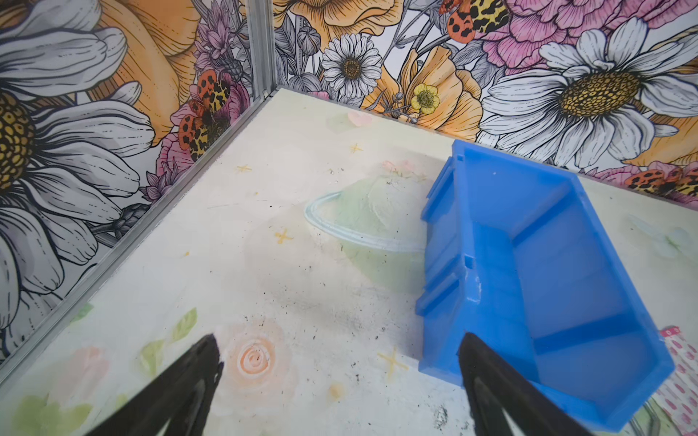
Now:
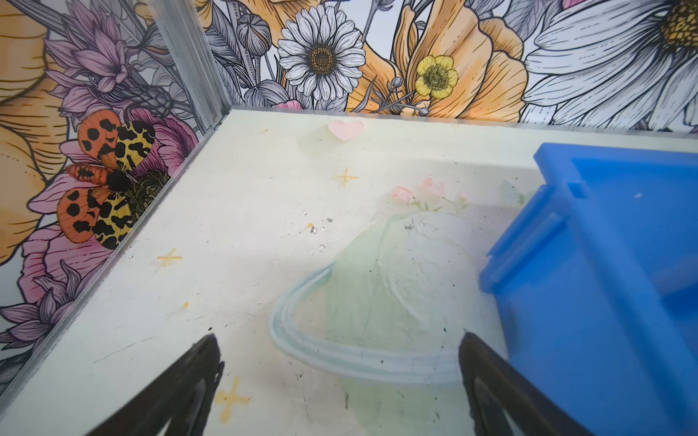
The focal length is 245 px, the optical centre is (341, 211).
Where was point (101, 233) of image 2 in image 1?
[192, 148]
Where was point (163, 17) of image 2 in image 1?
[252, 15]
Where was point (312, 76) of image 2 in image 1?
[342, 78]
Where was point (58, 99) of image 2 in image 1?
[195, 58]
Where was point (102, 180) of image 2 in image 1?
[200, 114]
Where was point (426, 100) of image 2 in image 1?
[417, 113]
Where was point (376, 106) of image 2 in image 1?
[382, 109]
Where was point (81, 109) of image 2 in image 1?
[202, 67]
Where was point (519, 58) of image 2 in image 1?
[478, 99]
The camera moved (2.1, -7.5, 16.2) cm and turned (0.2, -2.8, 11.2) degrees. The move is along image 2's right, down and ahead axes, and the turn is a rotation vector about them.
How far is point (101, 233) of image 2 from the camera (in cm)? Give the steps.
Same point in image 1: (192, 148)
Lens distortion: small
Corrected for the turn = (192, 148) rotated by (-0.2, 2.8, -11.2) degrees = (199, 179)
Shift in x = 199 - 101 = 98 px
Pixels from centre = 199 - 341 = -142 px
Depth = (focal length * move right - pixels from centre * move ahead) / shift = (245 * 2.1 - (-142) * 16.2) / 98 = (514.5 - (-2300.4)) / 98 = 2814.9 / 98 = 28.7 cm
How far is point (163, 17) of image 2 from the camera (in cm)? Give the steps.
Same point in image 1: (252, 15)
Lens distortion: small, but non-square pixels can throw off triangulation
Estimated depth: about 33.5 cm
